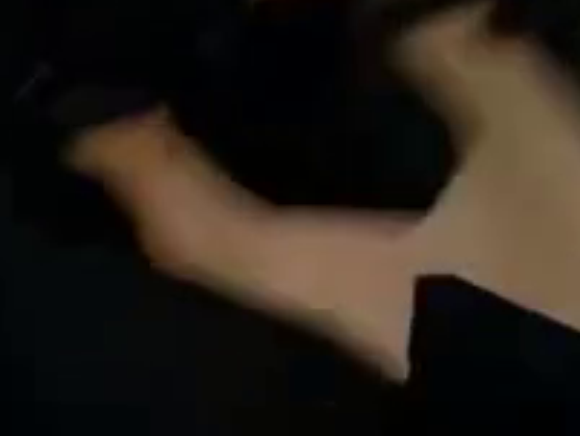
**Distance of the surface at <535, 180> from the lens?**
627 millimeters

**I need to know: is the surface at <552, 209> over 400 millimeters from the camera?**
yes

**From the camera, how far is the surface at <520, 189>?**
623 millimeters

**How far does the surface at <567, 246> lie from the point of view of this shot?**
589 millimeters

